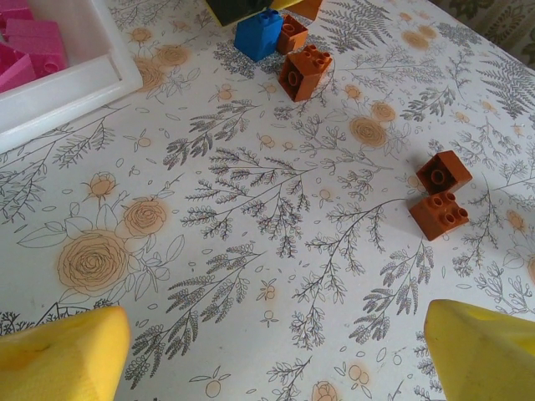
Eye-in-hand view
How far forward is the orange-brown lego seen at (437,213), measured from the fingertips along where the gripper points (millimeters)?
roughly 161 mm

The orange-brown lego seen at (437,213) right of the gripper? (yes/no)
yes

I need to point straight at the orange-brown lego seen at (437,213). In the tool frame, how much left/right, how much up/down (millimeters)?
132 mm to the right / 51 mm down

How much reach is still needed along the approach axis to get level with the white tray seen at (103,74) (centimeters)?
roughly 17 cm

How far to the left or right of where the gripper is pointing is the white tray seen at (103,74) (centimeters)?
12 cm to the left

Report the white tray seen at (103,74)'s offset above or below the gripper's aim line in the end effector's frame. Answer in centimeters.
5 cm up

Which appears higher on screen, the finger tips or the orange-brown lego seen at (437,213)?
the orange-brown lego seen at (437,213)

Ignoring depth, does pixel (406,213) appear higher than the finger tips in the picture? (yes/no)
yes

